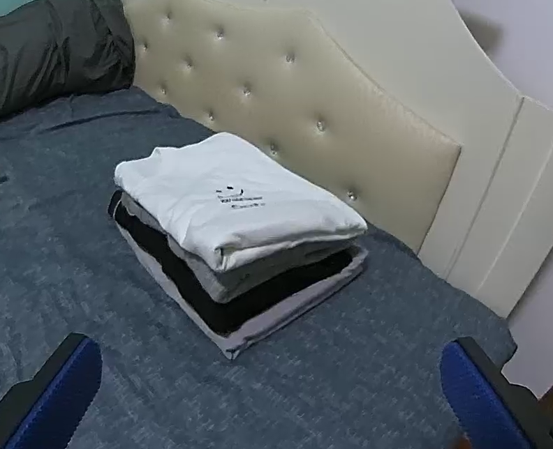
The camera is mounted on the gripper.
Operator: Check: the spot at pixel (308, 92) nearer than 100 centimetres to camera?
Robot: Yes.
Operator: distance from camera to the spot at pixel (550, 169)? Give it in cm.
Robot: About 48.5 centimetres.
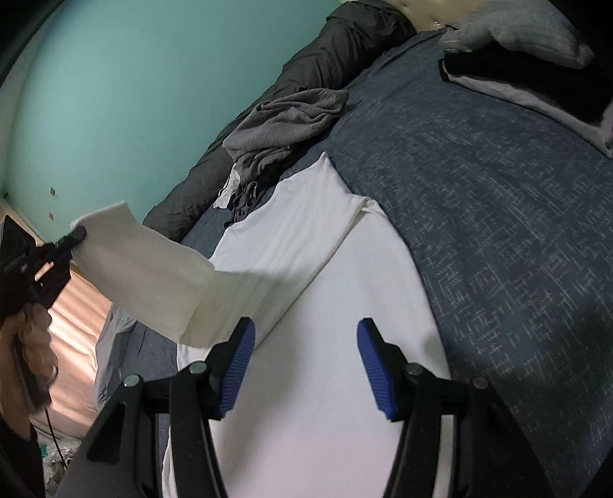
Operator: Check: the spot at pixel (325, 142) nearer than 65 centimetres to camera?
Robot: Yes.
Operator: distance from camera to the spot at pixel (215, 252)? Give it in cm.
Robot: About 53.6 centimetres.
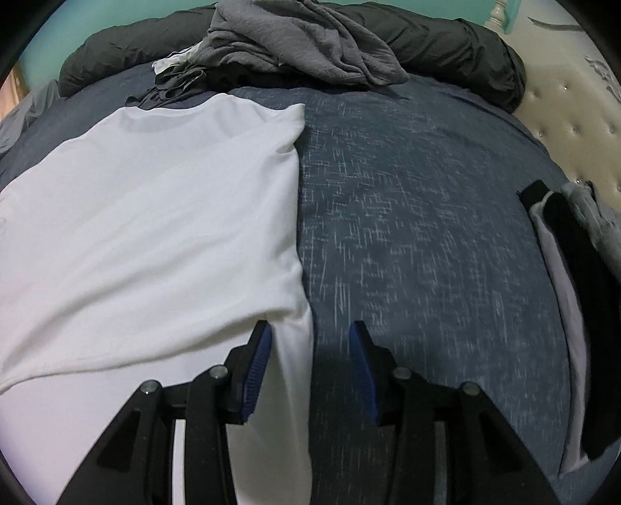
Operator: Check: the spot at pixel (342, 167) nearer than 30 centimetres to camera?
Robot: Yes.
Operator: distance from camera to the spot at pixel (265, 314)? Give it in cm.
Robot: About 11.2 centimetres.
